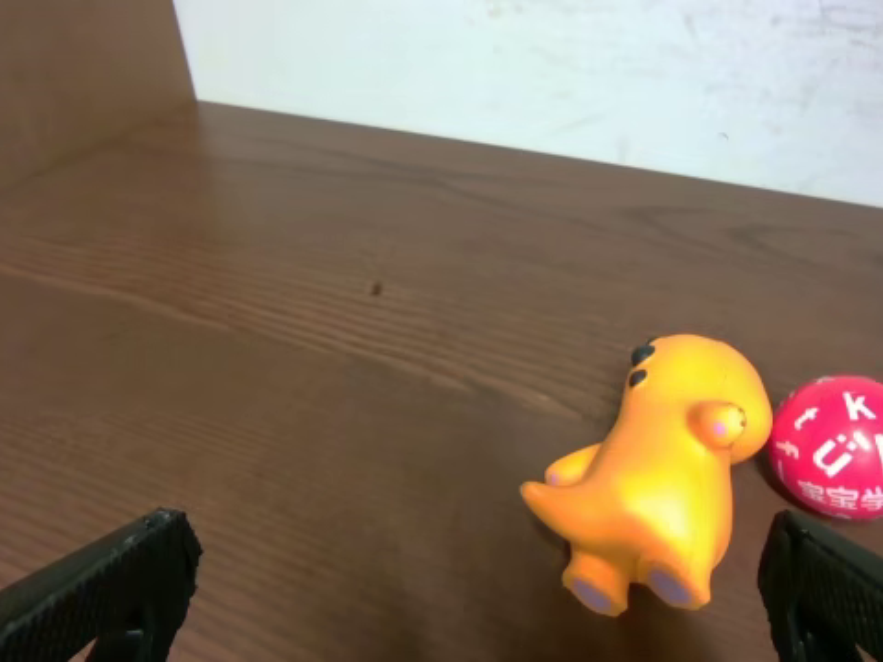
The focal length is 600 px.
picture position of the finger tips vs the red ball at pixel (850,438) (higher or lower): lower
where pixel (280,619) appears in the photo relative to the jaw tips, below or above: below
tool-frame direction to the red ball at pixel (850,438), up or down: down
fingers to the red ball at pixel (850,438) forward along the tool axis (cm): 13
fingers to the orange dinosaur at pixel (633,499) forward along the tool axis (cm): 9
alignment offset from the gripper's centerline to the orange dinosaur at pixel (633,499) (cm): right by 6 / down by 7
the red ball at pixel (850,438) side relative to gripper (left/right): right
